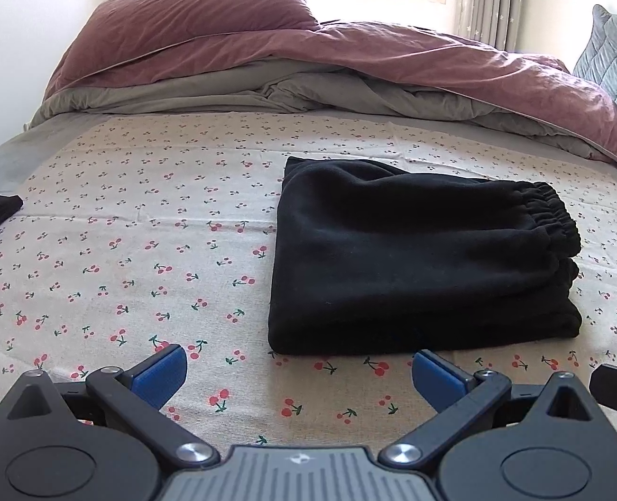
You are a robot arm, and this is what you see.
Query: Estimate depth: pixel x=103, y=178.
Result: 41 cm
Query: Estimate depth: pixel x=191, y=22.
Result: 61 cm
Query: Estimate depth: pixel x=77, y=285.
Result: 26 cm
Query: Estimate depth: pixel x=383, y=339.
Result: 23 cm
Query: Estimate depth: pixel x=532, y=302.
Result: 23 cm
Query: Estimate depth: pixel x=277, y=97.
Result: 63 cm
